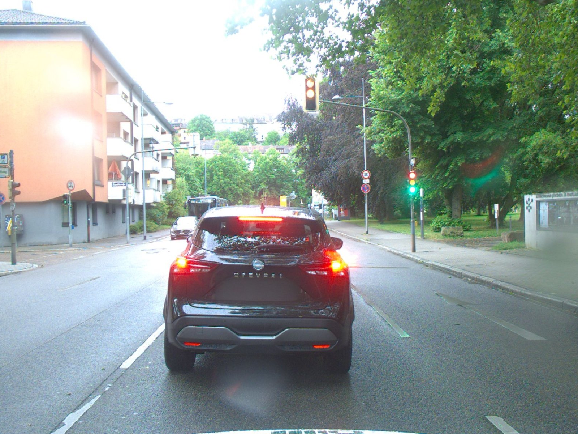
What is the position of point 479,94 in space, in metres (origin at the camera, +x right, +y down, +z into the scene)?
(10.49, -6.44, 32.13)

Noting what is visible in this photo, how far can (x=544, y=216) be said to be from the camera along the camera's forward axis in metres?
19.8

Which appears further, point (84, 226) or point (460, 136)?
point (84, 226)

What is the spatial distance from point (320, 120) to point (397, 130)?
34291mm

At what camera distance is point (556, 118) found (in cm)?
2950

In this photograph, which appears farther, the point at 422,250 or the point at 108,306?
the point at 422,250

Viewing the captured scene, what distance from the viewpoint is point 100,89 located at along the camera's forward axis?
37749 mm

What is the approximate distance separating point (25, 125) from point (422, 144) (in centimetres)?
2325

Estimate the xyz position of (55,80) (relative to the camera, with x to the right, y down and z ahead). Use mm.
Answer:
(-13319, -7381, 33151)

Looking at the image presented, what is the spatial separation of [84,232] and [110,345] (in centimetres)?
2961

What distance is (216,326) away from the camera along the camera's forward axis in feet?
16.8

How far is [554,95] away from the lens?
31.6 metres

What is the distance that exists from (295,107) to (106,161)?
95.5ft

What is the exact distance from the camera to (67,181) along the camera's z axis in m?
33.2

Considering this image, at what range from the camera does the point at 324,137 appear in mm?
57129

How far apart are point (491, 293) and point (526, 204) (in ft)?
33.4

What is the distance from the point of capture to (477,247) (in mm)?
23438

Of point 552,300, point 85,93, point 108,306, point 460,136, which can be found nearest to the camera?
point 108,306

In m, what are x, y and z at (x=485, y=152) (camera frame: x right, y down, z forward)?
(10.79, -3.39, 32.06)

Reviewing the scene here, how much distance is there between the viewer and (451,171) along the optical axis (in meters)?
33.6

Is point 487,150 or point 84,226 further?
point 84,226

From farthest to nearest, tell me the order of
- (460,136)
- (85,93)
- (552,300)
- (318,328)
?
(85,93), (460,136), (552,300), (318,328)

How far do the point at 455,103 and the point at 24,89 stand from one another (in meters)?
24.2
